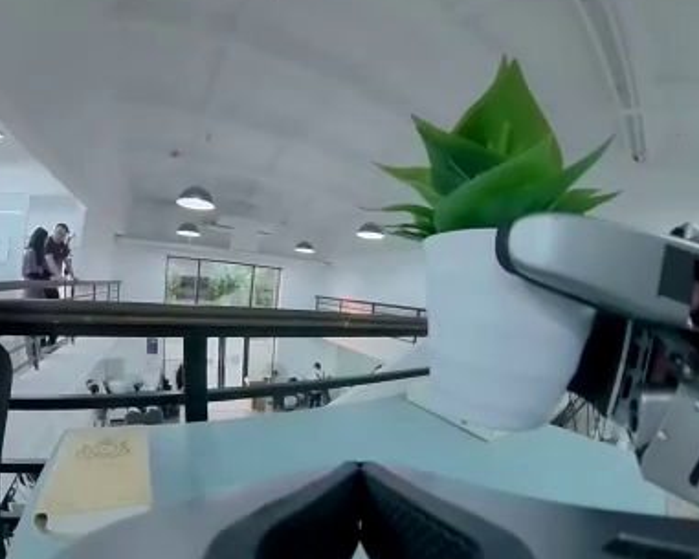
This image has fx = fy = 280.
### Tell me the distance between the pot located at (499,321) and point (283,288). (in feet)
They're about 23.2 feet apart.

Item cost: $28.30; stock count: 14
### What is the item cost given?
$28.30

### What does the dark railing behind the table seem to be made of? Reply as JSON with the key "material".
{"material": "metal"}

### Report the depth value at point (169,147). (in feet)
I'd say 13.2 feet.

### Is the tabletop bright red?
No, it's pale blue.

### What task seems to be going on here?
Gripping or moving a potted plant

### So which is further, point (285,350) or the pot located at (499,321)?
Farther: point (285,350)

